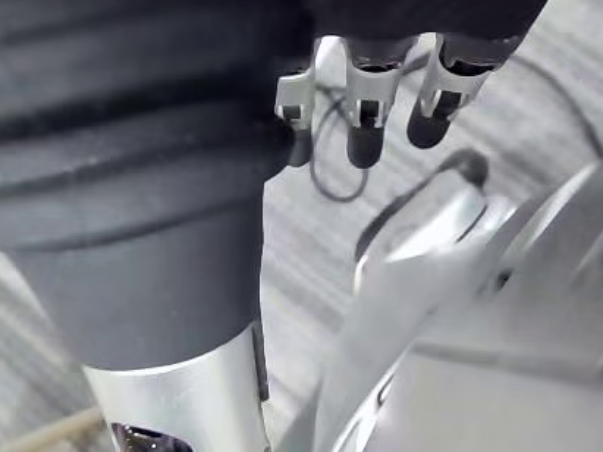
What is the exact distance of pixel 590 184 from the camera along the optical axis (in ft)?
0.55

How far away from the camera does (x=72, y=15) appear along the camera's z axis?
4.3 cm

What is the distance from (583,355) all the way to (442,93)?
9.1 centimetres

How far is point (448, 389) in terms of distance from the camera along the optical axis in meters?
0.12

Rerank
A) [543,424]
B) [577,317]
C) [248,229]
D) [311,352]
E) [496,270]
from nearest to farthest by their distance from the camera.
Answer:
1. [248,229]
2. [543,424]
3. [577,317]
4. [496,270]
5. [311,352]

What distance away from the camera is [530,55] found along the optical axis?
55.5 cm

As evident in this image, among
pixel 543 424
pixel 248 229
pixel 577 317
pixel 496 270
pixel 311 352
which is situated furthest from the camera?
pixel 311 352

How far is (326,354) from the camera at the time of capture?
22.88 inches

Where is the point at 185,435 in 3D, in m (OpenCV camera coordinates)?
(-0.016, 0.030, 0.061)

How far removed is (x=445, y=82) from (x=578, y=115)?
48.2 centimetres

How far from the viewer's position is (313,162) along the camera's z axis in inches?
23.72

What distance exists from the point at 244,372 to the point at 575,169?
22.59 inches

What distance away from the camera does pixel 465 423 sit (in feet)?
0.34

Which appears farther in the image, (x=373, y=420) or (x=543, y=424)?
(x=373, y=420)

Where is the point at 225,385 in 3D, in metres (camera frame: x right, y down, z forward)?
(-0.011, 0.023, 0.062)

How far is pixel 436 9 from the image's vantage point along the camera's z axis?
0.09 meters

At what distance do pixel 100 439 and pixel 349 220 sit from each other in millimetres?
496

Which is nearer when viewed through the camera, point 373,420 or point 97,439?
point 373,420

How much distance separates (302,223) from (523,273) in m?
0.46

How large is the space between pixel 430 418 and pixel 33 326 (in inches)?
28.95

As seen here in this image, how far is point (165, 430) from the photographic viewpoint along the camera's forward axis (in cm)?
6.0

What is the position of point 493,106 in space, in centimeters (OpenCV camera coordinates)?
(23.3, -14.4, 56.0)
